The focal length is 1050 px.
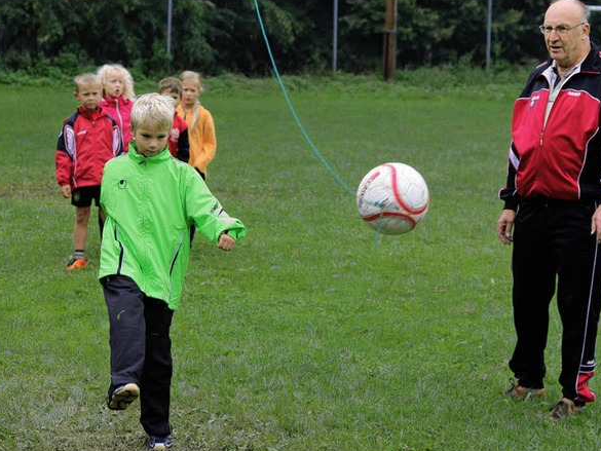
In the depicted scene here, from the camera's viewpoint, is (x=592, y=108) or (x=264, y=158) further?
(x=264, y=158)

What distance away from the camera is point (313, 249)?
1044 cm

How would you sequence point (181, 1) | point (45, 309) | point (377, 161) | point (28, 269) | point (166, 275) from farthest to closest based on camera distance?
point (181, 1), point (377, 161), point (28, 269), point (45, 309), point (166, 275)

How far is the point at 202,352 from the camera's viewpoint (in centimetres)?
675

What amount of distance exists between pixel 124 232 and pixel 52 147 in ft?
43.8

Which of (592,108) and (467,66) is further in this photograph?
(467,66)

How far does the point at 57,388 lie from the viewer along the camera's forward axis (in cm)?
593

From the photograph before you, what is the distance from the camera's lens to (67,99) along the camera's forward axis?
951 inches

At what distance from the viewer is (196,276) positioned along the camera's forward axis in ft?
29.6

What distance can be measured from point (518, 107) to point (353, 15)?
25795 millimetres

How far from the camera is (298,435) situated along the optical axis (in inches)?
209

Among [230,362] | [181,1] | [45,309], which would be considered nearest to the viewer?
[230,362]

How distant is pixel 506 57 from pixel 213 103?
11.1m

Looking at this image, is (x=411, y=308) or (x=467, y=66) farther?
(x=467, y=66)

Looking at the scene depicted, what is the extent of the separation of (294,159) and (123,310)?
1261cm

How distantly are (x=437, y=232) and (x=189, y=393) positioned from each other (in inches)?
237

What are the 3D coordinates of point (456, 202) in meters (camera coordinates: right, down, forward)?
(2.01, -0.29, 13.55)

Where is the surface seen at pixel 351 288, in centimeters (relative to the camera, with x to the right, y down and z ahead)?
(43, 52, 878)

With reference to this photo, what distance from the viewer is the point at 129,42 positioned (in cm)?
2833

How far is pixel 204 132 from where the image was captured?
1001 centimetres

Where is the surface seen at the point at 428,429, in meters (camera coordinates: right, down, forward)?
(0.66, 1.06, 5.43)

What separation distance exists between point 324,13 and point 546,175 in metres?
26.3

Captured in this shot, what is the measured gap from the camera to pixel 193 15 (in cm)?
2835
